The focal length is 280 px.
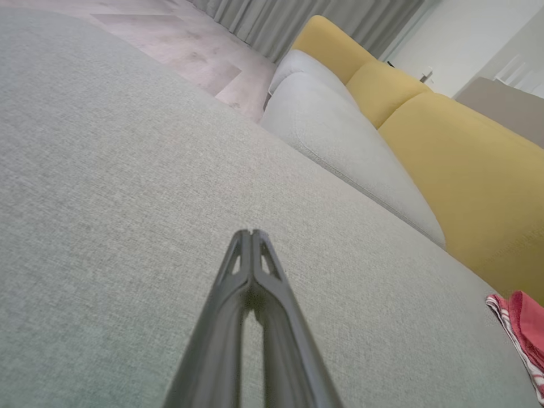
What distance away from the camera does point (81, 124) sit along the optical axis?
0.194 metres

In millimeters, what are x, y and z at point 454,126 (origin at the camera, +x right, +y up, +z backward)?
(703, 299, -1121)

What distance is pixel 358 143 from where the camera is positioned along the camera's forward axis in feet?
2.673

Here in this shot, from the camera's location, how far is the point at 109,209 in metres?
0.160

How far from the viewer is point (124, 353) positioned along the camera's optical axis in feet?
0.390

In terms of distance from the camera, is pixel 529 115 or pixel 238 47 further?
pixel 238 47

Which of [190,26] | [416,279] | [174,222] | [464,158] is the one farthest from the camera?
[190,26]

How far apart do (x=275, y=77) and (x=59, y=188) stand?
2.044 meters

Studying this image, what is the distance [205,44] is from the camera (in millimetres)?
2157

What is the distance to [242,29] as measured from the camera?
3229 mm

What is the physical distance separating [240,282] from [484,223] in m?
0.914

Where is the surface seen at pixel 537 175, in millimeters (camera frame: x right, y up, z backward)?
(688, 74, -745)

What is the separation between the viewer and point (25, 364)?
3.81 inches

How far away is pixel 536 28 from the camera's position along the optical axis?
150.4 cm

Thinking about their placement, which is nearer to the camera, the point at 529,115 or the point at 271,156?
the point at 271,156

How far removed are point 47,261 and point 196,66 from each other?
5.931ft

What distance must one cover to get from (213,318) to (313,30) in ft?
9.511

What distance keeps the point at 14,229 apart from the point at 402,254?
1.249 ft

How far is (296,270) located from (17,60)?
28.5 centimetres

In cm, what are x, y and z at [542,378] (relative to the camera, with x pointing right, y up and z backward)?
(34.1, -22.0, -34.1)

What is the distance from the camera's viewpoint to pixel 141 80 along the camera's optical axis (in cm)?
29.9

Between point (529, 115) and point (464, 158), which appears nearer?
point (464, 158)

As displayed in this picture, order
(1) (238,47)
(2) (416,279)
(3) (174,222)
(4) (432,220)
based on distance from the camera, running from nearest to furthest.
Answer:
(3) (174,222), (2) (416,279), (4) (432,220), (1) (238,47)
